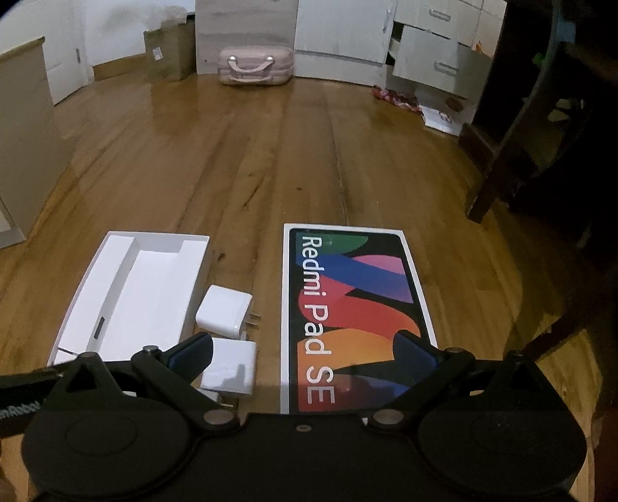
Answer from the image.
| camera range to the colourful Redmi Pad SE lid located at [347, 309] | 309 mm. |
| camera proximity the pink case located at [255, 65] vs the surface at [156, 327] | The surface at [156, 327]. |
| the colourful Redmi Pad SE lid located at [347, 309]–the pink case located at [255, 65] distance | 925 mm. |
| depth excess of the surface at [454, 308] over the surface at [221, 301] | 62 mm. |
| distance camera to the surface at [484, 143] | 640 mm. |
| the surface at [478, 288] depth from viewpoint | 401 mm. |
| more remote of the surface at [231, 374] and the surface at [242, 138] | The surface at [242, 138]. |
| range the surface at [478, 288] to the surface at [454, 308] | 74 mm. |
